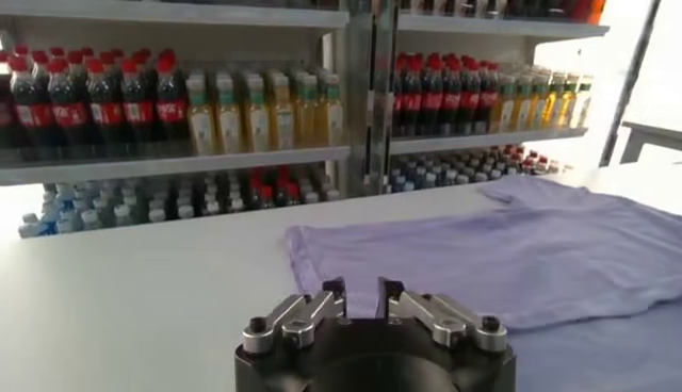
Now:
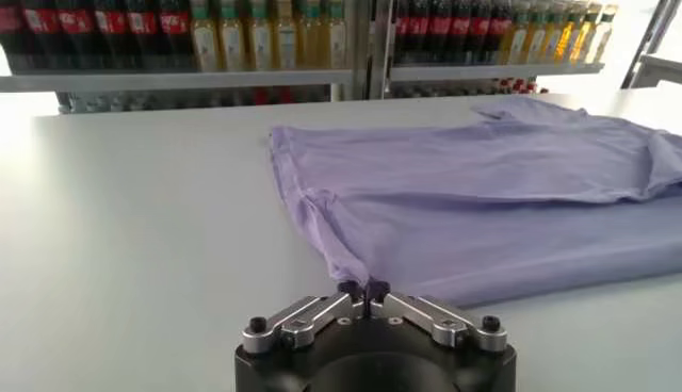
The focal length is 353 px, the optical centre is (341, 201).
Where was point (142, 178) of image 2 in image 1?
[148, 329]
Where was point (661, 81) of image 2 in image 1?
[645, 144]
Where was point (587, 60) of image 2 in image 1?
[571, 125]
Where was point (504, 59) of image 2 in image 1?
[495, 128]
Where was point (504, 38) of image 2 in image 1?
[494, 110]
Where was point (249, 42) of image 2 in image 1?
[247, 124]
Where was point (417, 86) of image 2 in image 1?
[412, 155]
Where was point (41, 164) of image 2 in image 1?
[23, 316]
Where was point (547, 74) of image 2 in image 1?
[535, 139]
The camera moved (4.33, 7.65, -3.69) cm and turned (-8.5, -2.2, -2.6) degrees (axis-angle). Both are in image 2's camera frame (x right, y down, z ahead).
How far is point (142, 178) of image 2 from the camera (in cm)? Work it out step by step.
In image 1: (148, 329)
Lens distortion: small
Corrected for the turn = (148, 329) rotated by (8.5, 2.2, 2.6) degrees = (168, 263)
Parallax in y = 263 - 178 = 85 px
Pixels from centre = 263 - 201 = 62 px
Depth = (focal length × move down - pixels from centre × move ahead) / parallax = (353 × 7.65 - 62 × (-3.69)) / 85 = (2700.45 - (-228.78)) / 85 = 2929.23 / 85 = 34.5 cm
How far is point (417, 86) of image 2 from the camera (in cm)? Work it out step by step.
In image 1: (412, 155)
Lens distortion: small
Corrected for the turn = (412, 155) rotated by (8.5, 2.2, 2.6) degrees = (432, 103)
Parallax in y = 103 - 86 = 17 px
Pixels from centre = 103 - 201 = -98 px
Depth = (focal length × move down - pixels from centre × move ahead) / parallax = (353 × 7.65 - (-98) × (-3.69)) / 17 = (2700.45 - 361.62) / 17 = 2338.83 / 17 = 137.6 cm
